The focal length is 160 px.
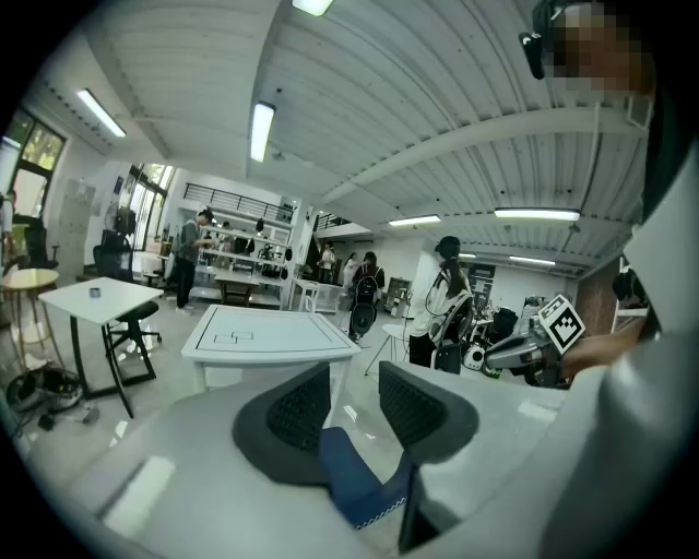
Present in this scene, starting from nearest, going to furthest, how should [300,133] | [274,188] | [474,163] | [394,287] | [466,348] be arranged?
[474,163]
[300,133]
[466,348]
[274,188]
[394,287]

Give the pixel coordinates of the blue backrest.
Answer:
(357,483)

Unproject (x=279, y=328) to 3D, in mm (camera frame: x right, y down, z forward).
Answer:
(-400, 263, 872)

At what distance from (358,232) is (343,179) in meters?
2.25

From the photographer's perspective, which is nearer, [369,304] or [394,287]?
[369,304]

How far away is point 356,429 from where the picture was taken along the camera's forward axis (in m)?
1.02

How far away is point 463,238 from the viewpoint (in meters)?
4.00

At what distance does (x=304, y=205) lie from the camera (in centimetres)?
359.7

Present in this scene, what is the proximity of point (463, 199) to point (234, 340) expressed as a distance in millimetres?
3417

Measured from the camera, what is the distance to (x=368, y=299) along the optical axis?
2399 millimetres

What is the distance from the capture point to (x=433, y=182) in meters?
2.21

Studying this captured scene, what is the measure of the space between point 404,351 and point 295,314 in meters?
2.08

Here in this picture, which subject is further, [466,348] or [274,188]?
[274,188]

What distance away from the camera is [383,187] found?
9.035ft

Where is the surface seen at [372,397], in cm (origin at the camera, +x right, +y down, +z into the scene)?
(22.7, 115.2, 142.8)

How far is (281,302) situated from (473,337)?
4043mm

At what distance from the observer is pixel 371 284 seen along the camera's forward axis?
2.37m

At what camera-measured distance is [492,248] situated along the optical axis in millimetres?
3667
